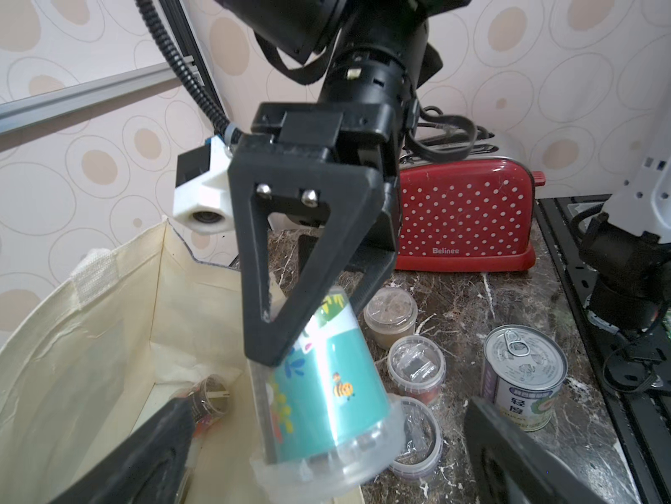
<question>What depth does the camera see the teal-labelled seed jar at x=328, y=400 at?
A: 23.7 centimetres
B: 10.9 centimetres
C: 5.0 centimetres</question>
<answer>B</answer>
